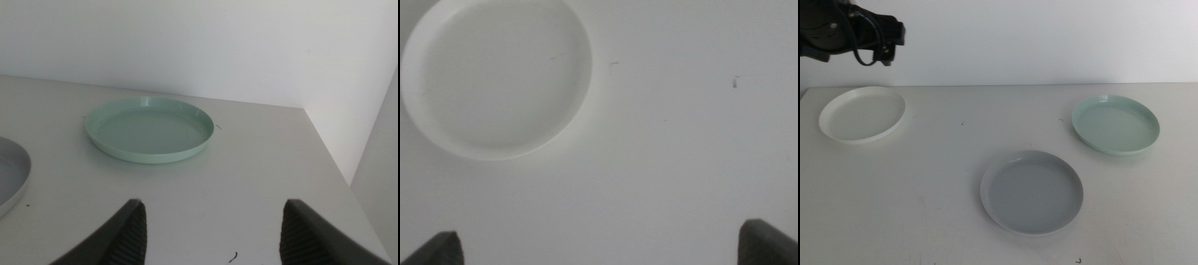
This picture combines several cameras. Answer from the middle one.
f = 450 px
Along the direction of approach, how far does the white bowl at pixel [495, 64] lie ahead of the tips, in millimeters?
Approx. 343 mm.
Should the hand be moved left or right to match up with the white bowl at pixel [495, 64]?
For the white bowl at pixel [495, 64], it's left.
